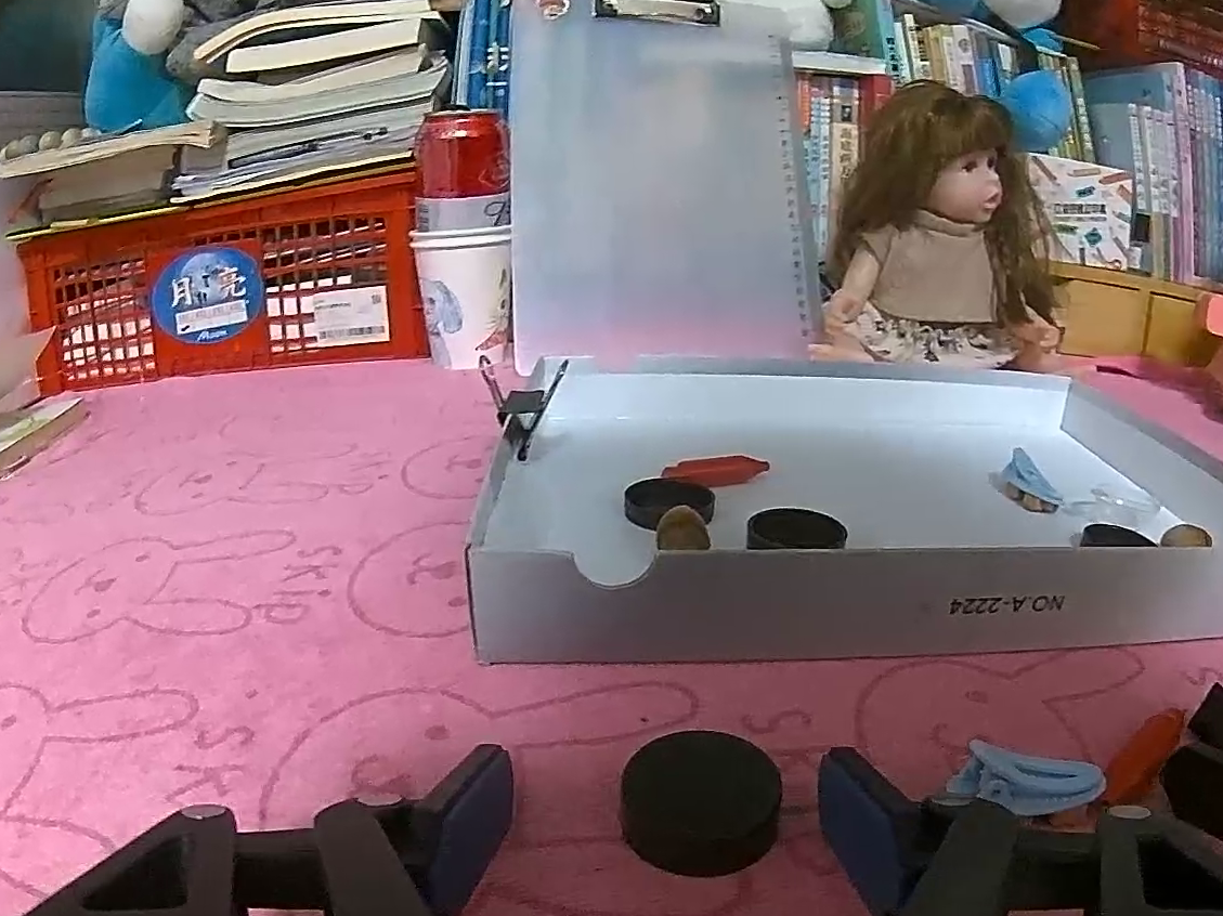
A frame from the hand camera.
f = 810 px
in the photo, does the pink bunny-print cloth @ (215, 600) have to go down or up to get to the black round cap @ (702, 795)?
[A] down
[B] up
A
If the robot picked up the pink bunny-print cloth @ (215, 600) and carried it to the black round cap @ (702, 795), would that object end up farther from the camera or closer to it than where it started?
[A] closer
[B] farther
A
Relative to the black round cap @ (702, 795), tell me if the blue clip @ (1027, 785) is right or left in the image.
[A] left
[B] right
B
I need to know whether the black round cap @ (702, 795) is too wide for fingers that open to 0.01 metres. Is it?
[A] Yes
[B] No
A
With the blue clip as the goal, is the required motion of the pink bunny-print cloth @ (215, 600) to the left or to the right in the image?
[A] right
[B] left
A
